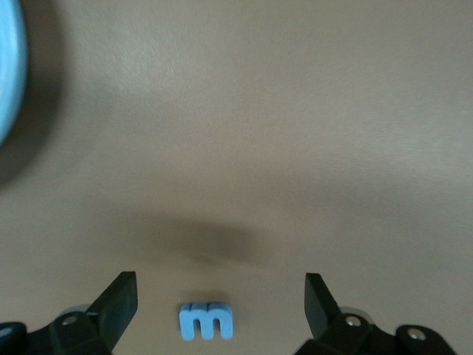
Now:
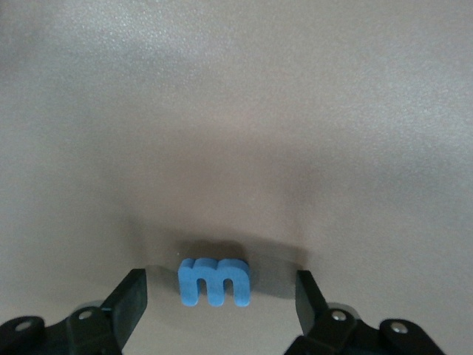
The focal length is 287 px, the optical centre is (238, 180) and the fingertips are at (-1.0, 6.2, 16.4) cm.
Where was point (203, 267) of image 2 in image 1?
[198, 310]
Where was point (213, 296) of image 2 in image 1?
[206, 332]
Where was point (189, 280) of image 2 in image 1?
[187, 320]
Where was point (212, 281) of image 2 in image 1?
[204, 320]
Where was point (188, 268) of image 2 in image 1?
[186, 311]
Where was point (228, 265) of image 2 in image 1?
[216, 307]
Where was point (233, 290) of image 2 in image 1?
[220, 327]
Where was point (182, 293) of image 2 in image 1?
[182, 330]
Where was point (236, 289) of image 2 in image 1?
[222, 326]
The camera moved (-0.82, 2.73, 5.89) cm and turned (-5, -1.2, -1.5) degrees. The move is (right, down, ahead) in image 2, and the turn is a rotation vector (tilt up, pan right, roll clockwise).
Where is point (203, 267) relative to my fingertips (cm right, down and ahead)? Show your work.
In image 1: (198, 310)
Lens distortion: small
Without the rotation = (198, 310) rotated by (5, 1.2, 1.5) degrees = (202, 280)
Shift in y = 280 - 267 = 13 px
Pixels from centre = 280 - 180 = 100 px
Depth = (focal length · move down - pixels from centre · move ahead) / shift = (287 · 2.73 - 100 · 5.89) / 13 = (783.51 - 589) / 13 = 194.51 / 13 = 15.0 cm
Right of the camera = (x - centre x) · depth / focal length = (203 - 238) · 15.0 / 287 = -1.8 cm
Down from the camera = (y - centre y) · depth / focal length = (267 - 180) · 15.0 / 287 = 4.5 cm
Offset = (right, down, depth) - fingertips = (-1.8, 4.5, 15.0) - (-1.0, 6.2, 16.4) = (-0.8, -1.7, -1.4) cm
Between the fingers? no
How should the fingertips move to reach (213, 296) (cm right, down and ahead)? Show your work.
In image 1: (206, 332)
Lens distortion: small
Without the rotation = (206, 332) rotated by (5, 1.2, 1.5) degrees = (210, 300)
Shift in y = 300 - 296 = 4 px, too small to triangulate
Depth by eye ≈ 14.8 cm
Right of the camera = (x - centre x) · depth / focal length = (213 - 238) · 14.8 / 287 = -1.3 cm
Down from the camera = (y - centre y) · depth / focal length = (296 - 180) · 14.8 / 287 = 6.0 cm
Offset = (right, down, depth) - fingertips = (-1.3, 6.0, 14.8) - (-1.0, 6.2, 16.4) = (-0.3, -0.2, -1.6) cm
Between the fingers? yes
